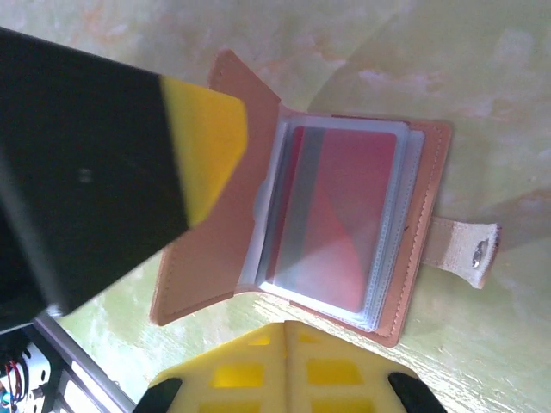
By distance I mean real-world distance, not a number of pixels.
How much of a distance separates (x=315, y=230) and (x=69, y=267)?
0.123 metres

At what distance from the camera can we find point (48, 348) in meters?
0.307

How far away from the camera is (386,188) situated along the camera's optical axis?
6.22 inches

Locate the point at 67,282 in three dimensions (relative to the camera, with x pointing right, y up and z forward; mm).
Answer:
(-45, -16, 71)

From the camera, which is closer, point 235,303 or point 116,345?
point 235,303

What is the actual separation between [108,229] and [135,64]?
244 millimetres

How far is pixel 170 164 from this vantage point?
0.243ft

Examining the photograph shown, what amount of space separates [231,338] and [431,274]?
0.404 feet

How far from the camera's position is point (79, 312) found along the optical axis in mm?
292

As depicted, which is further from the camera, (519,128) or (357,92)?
(357,92)

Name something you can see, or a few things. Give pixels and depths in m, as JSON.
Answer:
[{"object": "red credit card", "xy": [340, 206], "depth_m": 0.169}, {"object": "snap", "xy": [469, 249], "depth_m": 0.140}]

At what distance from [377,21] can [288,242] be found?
0.401ft

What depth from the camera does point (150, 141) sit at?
0.228 ft

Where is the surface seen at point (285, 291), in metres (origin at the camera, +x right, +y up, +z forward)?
(0.004, -0.046, 0.183)

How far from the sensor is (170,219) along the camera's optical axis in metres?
0.079

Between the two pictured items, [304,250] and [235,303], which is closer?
[304,250]

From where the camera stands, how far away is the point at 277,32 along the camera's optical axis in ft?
0.654

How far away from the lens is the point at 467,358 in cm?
14.1
